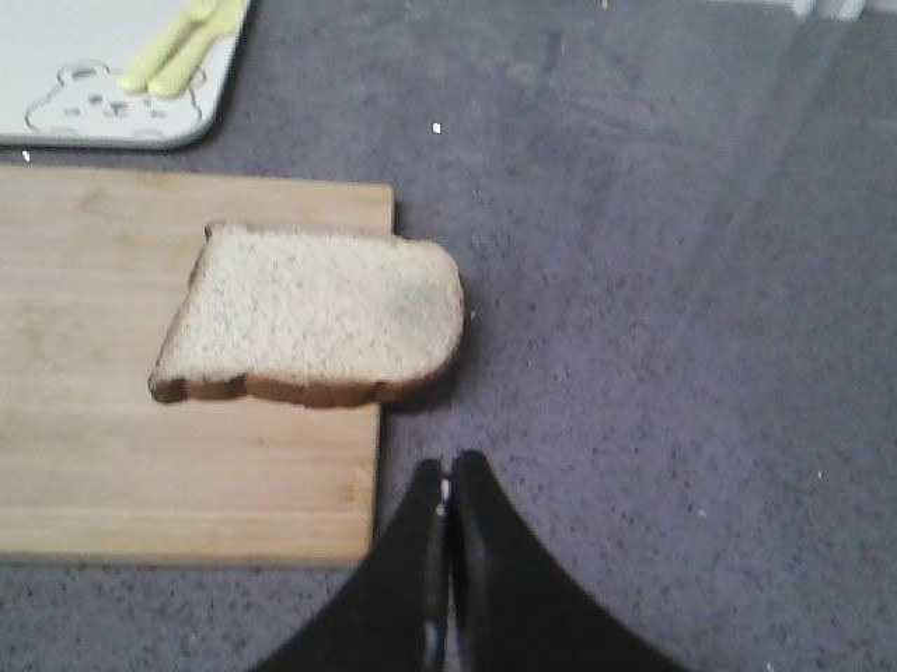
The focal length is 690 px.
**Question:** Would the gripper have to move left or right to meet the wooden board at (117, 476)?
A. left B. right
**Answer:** A

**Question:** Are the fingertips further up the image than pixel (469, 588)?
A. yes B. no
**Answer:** A

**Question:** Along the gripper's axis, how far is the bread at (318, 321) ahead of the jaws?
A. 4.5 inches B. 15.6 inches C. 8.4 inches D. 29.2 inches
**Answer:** C

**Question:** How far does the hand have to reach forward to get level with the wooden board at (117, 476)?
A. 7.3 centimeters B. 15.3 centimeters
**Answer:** B

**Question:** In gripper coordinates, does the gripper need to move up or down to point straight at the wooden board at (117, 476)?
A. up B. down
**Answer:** B

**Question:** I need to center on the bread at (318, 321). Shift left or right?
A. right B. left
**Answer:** B

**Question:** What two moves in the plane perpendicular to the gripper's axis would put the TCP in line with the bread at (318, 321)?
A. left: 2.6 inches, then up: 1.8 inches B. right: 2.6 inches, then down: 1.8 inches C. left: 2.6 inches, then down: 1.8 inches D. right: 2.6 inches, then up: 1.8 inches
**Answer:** C

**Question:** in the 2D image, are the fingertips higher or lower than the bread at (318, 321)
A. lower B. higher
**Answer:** A

